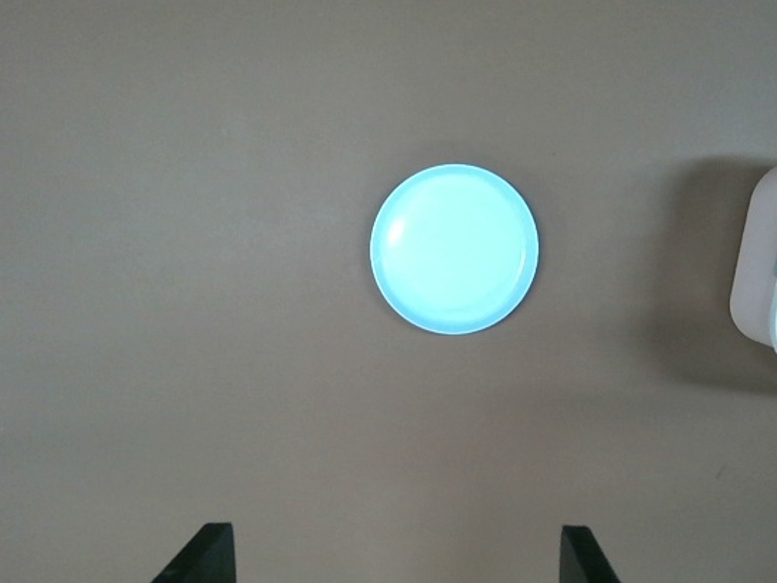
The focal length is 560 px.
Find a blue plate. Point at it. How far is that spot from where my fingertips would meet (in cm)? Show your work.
Where the fingertips would meet: pixel (396, 557), depth ≈ 16.4 cm
Blue plate: pixel (453, 245), depth ≈ 62.2 cm
Forward = object depth - fingertip depth = 62.2 - 16.4 = 45.8 cm
Right of the fingertips ≈ 3.5 cm
Down from the fingertips ≈ -17.7 cm
Distance = sqrt(forward^2 + right^2 + down^2) = sqrt(45.8^2 + 3.5^2 + (-17.7)^2) = 49.2 cm
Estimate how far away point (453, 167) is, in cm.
60.2
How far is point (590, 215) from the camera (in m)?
0.62
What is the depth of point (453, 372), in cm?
65.2
